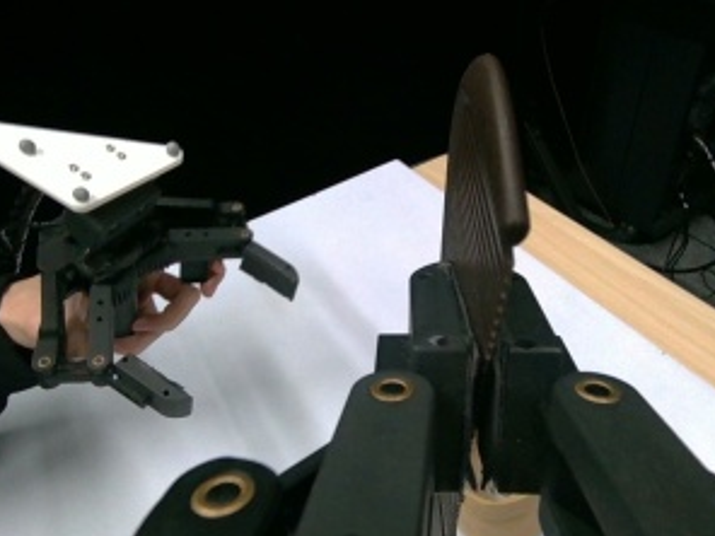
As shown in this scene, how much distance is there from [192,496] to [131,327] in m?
0.285

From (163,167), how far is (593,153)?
140.0 cm

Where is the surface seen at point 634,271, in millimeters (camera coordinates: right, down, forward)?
(284, 4, 511)

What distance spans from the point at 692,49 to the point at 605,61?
210mm

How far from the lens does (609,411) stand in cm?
6.3

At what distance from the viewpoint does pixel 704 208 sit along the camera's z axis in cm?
148.0

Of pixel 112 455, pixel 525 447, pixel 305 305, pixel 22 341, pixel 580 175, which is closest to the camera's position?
pixel 525 447

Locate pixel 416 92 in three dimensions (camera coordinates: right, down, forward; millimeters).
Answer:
(142, -413, 1227)

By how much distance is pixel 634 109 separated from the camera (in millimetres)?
1268

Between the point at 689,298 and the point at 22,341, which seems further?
the point at 689,298

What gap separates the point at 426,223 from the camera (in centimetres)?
57.9

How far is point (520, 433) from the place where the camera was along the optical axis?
75 mm

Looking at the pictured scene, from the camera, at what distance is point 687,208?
141.5 centimetres

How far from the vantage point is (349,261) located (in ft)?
1.799

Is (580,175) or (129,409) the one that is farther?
(580,175)

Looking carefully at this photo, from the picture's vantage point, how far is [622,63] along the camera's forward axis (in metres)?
1.233

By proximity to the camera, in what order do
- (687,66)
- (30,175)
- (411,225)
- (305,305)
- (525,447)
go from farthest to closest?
(687,66) > (411,225) > (305,305) > (30,175) > (525,447)

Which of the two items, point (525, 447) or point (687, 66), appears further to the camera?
point (687, 66)

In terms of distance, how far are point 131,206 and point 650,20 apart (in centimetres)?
126.5

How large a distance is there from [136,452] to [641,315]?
17.63 inches

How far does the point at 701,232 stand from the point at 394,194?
130.7cm

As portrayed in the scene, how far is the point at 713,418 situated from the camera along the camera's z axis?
362mm

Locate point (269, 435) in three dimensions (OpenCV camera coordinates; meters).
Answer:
(-0.066, 0.129, 0.412)
